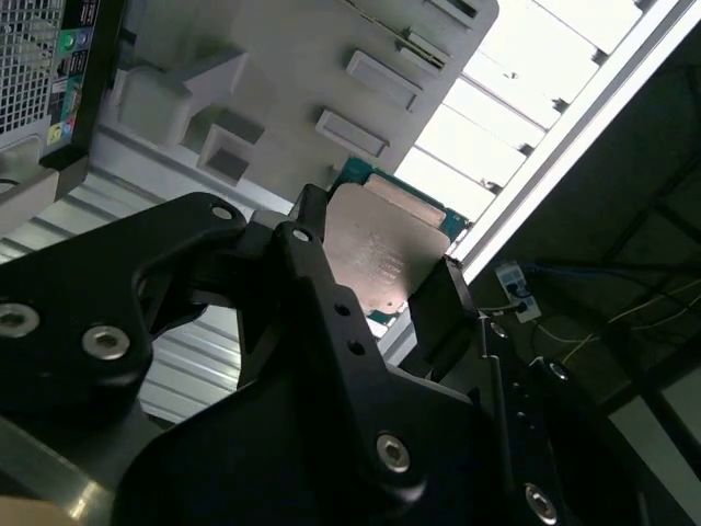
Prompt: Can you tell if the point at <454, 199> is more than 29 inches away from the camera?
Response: nope

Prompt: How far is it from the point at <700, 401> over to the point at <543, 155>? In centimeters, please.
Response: 118.7

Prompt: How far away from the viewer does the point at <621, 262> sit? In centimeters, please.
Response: 131.5

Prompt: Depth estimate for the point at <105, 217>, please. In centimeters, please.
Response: 39.8

